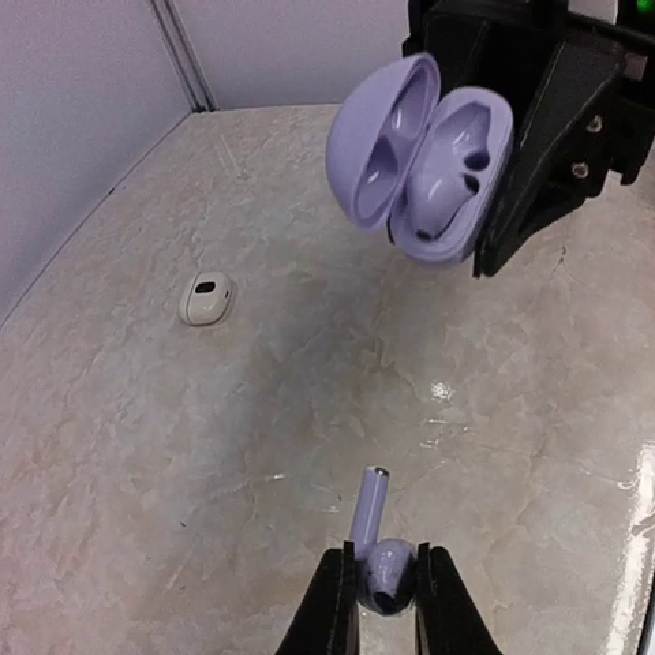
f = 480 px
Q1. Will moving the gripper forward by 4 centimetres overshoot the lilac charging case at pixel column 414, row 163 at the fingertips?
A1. No

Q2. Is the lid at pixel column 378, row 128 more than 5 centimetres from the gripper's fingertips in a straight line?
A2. Yes

